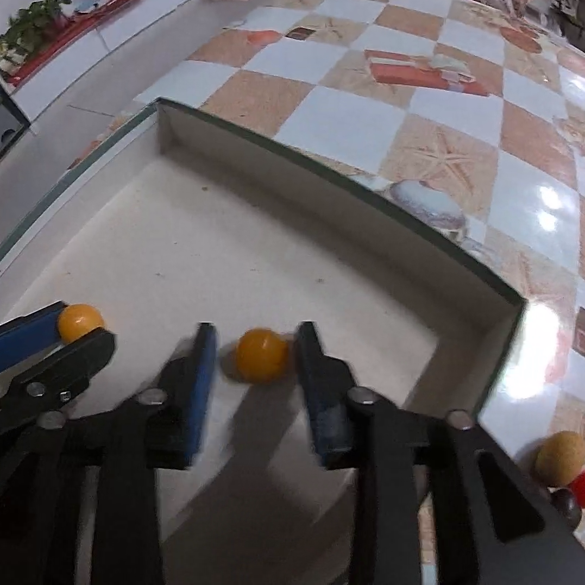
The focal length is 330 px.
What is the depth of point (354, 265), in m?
0.142
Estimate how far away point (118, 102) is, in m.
1.257
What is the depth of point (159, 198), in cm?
18.1
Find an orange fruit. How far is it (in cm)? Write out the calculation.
Pixel: (260, 353)
Edges: (235, 355), (288, 355)
Size in pixels = 288 - 235 = 53 px
Physical size ≈ 1.8 cm
Depth = focal length * physical size / size in pixels = 330 * 1.8 / 53 = 11.2 cm
